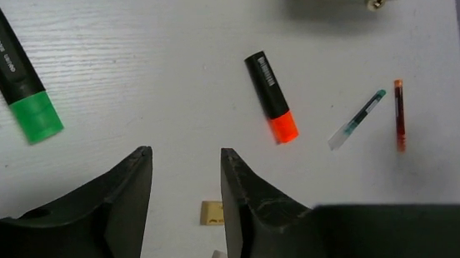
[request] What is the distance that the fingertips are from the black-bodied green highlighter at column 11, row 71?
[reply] 15.7 cm.
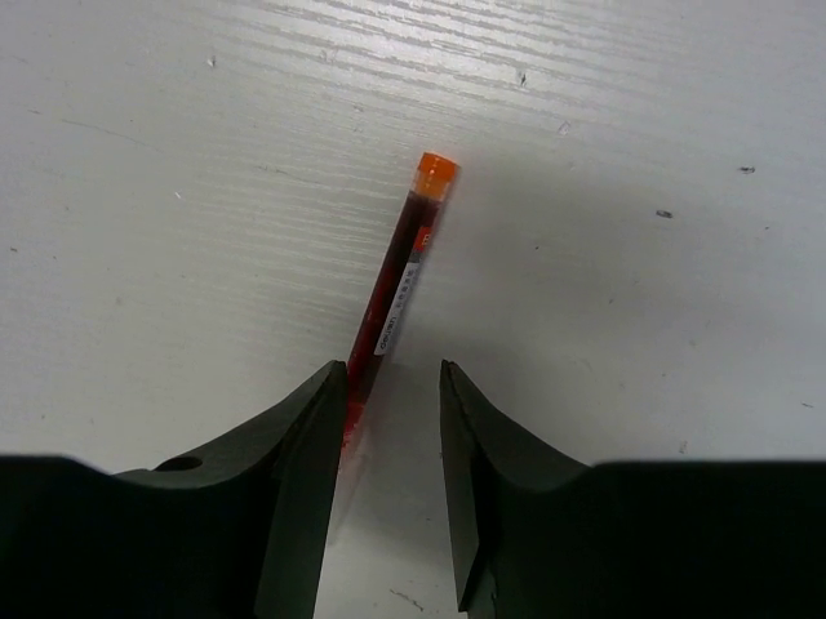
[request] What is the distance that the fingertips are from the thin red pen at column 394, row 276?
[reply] 2.9 cm.
